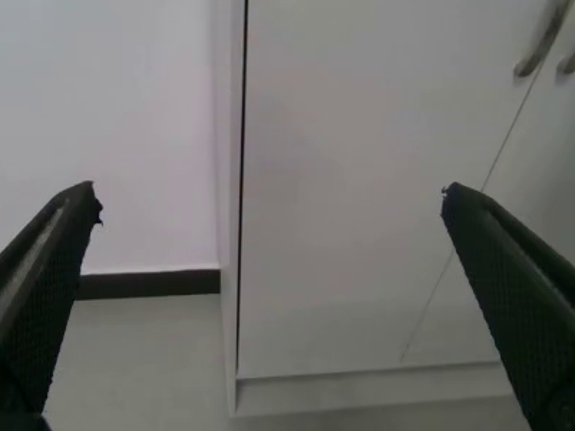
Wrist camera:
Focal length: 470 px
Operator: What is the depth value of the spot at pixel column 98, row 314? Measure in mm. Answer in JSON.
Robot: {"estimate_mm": 932}
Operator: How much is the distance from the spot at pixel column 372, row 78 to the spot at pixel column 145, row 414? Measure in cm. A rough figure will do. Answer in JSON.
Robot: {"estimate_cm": 71}
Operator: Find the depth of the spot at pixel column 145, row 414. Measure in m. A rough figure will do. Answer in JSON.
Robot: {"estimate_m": 0.82}
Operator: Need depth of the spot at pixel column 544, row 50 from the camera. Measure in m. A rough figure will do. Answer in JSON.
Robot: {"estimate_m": 0.43}
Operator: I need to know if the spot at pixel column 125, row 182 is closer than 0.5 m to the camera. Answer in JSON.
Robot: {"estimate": false}
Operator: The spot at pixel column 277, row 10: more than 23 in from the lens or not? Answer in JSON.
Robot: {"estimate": false}
